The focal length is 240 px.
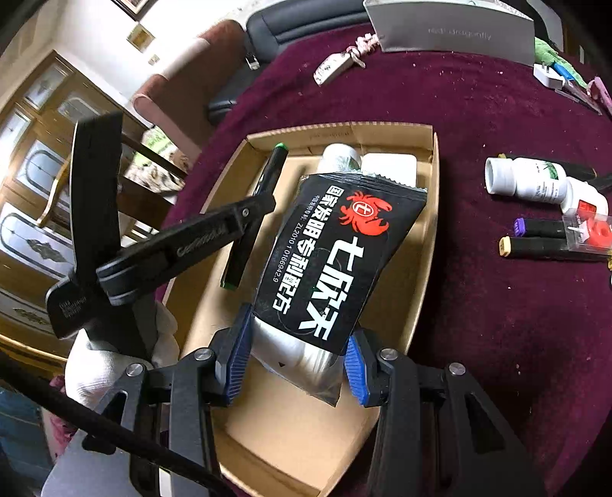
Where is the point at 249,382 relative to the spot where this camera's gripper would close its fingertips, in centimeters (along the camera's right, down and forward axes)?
(-3.9, 7.1, 4.5)

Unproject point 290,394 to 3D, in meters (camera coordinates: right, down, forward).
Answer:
(-0.003, 0.106, 0.156)

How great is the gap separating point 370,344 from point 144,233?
165.1 cm

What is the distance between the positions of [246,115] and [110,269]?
0.348 m

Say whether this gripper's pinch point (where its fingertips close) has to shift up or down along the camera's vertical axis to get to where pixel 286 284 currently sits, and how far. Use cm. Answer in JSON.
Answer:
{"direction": "up", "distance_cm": 2.3}

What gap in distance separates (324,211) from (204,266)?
168mm

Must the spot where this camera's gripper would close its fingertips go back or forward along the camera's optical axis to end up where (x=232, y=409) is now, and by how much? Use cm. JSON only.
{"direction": "forward", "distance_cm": 4.2}

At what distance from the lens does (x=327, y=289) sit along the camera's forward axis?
0.319ft

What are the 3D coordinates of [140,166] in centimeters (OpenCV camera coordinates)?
(-141.3, -80.2, 174.6)

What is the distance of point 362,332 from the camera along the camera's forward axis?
94mm

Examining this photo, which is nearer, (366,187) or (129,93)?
(366,187)

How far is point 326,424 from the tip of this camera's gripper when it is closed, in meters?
0.087

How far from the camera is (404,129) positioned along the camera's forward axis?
6.16 inches

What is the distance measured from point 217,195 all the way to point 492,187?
0.257 m

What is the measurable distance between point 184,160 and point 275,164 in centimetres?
137.9

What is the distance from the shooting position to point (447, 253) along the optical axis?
14.6 centimetres

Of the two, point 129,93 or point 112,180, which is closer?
point 112,180

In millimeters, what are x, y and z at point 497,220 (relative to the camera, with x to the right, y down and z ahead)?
(158, -26, 133)

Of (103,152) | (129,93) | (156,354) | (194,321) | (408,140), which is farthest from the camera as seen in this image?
(129,93)

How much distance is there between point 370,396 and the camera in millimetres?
63

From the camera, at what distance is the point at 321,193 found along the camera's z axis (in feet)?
0.373

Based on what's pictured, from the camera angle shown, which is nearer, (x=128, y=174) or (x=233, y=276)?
(x=233, y=276)

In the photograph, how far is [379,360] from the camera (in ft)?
0.247

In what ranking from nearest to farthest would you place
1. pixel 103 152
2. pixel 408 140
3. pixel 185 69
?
1. pixel 103 152
2. pixel 408 140
3. pixel 185 69

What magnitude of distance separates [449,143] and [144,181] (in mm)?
2179

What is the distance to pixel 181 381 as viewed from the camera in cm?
6.0

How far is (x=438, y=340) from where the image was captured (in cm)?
12.9
